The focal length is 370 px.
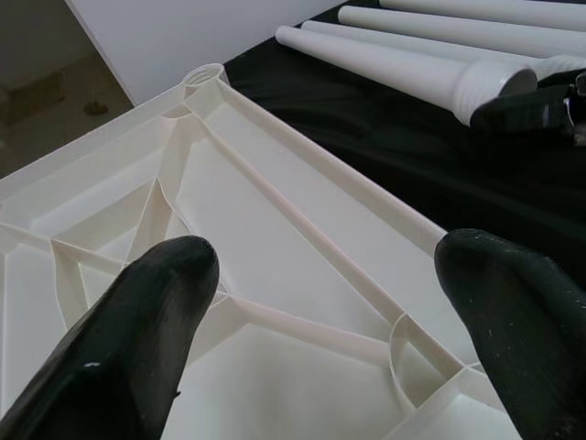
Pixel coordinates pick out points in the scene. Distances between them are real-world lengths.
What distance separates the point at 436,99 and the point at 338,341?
0.206 m

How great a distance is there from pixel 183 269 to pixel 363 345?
133mm

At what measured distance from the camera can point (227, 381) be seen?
198mm

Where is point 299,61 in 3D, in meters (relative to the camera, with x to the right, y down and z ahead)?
(0.001, -0.190, 0.457)

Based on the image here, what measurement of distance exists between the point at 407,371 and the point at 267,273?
10.4 centimetres

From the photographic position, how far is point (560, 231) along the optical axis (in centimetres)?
20.6

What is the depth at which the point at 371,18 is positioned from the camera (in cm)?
45.0

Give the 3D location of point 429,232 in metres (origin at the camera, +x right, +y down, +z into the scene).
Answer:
(0.073, 0.009, 0.209)

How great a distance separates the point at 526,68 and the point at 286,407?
255mm

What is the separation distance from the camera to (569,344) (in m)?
0.059

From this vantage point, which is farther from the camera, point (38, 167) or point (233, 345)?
point (38, 167)

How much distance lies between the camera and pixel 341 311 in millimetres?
207

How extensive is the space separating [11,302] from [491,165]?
367mm

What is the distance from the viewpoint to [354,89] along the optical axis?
1.234 feet

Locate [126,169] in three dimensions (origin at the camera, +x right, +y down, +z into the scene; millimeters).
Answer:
(-166, -46, 359)

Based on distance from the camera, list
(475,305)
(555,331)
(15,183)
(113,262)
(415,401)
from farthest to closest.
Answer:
(15,183)
(113,262)
(415,401)
(475,305)
(555,331)

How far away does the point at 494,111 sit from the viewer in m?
0.234

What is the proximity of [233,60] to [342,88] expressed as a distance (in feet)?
0.640

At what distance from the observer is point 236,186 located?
309 millimetres

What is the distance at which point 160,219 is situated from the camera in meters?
0.297

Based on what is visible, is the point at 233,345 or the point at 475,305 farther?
the point at 233,345

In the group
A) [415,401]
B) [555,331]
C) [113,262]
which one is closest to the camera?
[555,331]
